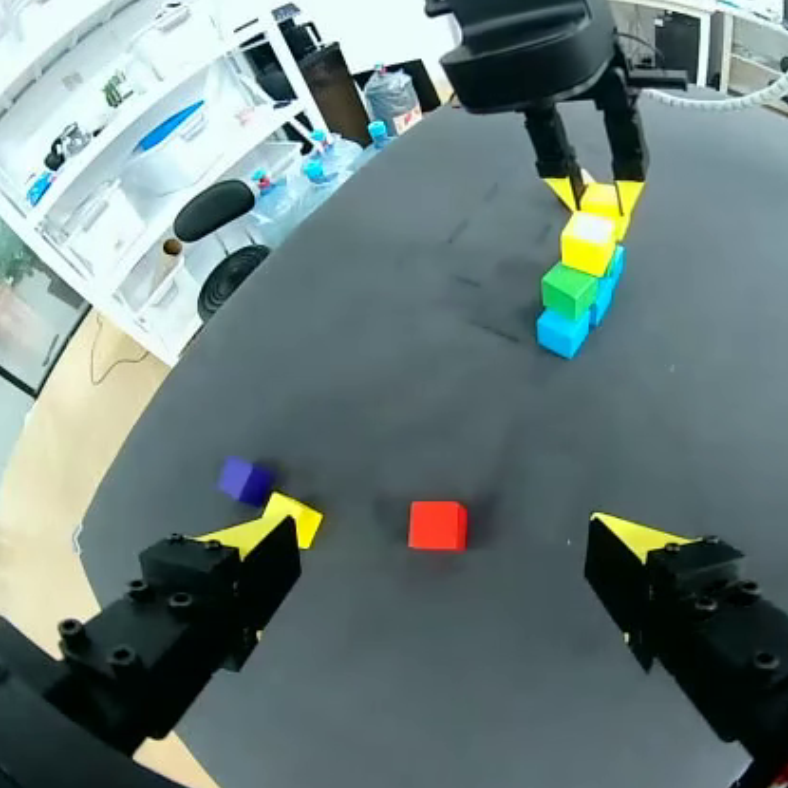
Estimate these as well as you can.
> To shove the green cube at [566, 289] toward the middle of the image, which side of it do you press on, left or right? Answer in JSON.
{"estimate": "right"}
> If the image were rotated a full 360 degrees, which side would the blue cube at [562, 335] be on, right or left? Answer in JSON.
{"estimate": "right"}
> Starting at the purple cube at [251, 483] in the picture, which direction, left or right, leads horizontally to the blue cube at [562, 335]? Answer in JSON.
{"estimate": "right"}
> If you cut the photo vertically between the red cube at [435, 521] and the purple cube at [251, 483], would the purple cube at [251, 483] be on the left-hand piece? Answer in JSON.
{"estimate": "yes"}
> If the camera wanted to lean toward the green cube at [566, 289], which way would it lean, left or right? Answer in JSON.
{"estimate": "right"}
